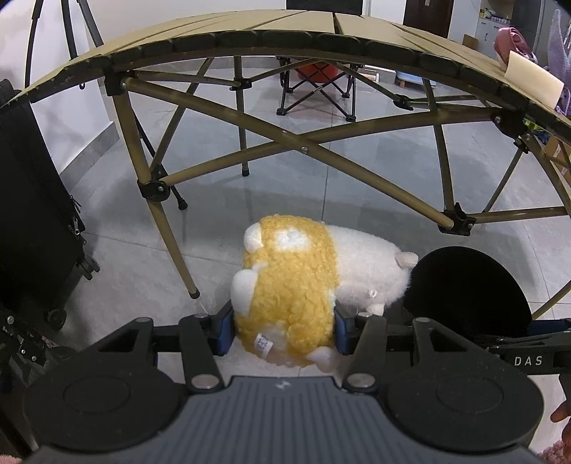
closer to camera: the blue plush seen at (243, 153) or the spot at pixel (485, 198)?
Can't see any blue plush.
Find the fluffy yellow-and-white plush toy and give the pixel.
(296, 285)
What's the distance to the spot at pixel (232, 140) from the camera position? (Unit: cm) Just the number.
94.2
